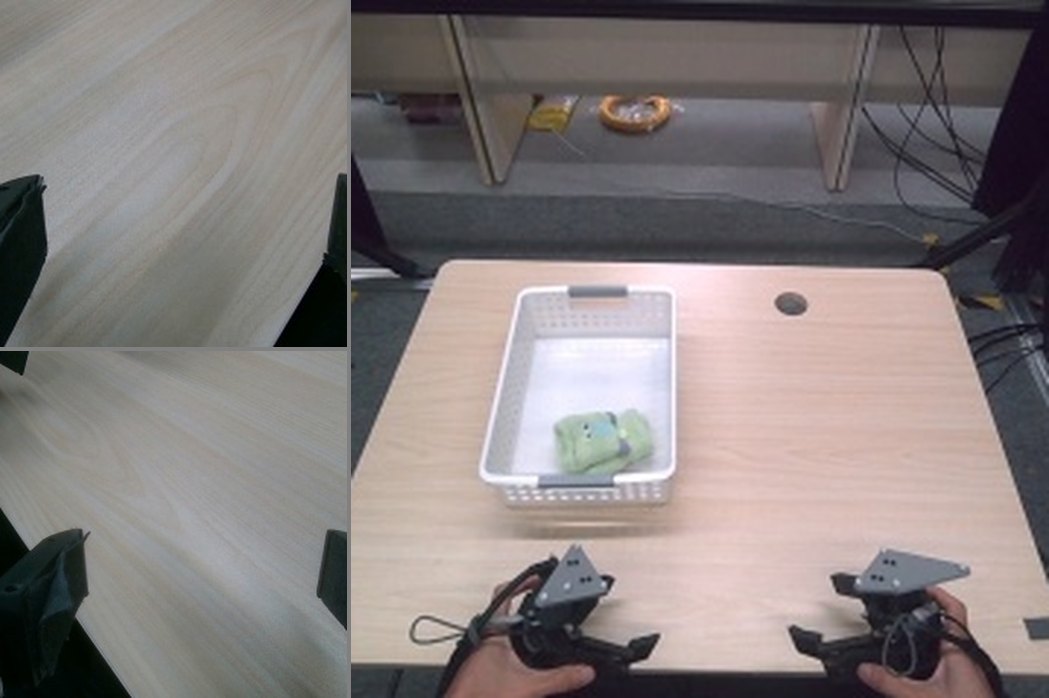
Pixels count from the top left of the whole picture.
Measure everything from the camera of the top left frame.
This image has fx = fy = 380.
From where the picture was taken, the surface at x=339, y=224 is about four inches away.
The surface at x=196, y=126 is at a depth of six inches.
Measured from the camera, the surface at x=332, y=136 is six inches away.
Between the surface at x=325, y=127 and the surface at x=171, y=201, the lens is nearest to the surface at x=171, y=201.
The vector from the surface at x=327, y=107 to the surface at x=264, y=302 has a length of four inches.
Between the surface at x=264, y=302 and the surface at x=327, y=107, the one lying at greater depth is the surface at x=327, y=107.
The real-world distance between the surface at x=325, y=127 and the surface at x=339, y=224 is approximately three inches.
